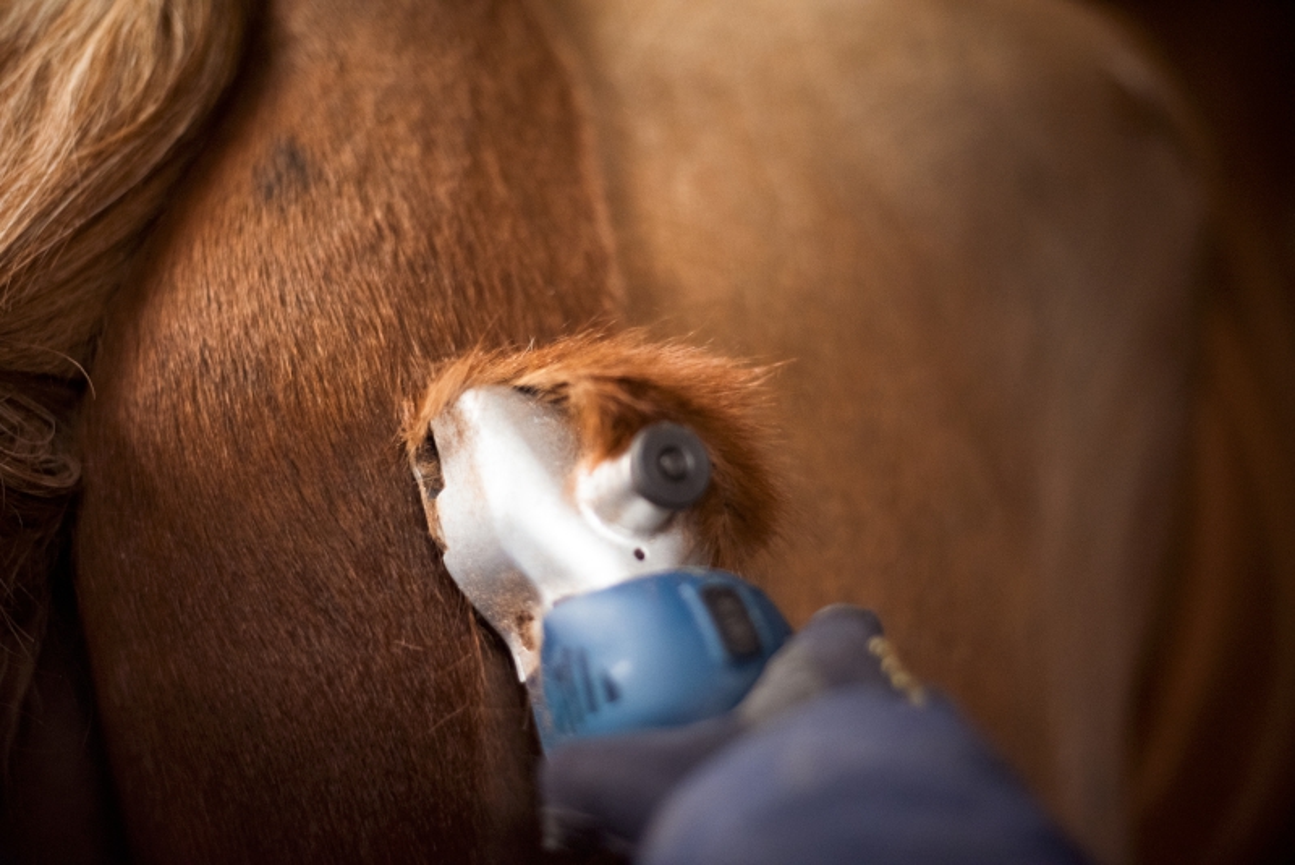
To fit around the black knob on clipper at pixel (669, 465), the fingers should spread 0.022 m.
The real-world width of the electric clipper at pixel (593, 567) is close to 0.076 m.
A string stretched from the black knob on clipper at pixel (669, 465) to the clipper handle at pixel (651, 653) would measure 0.052 m.
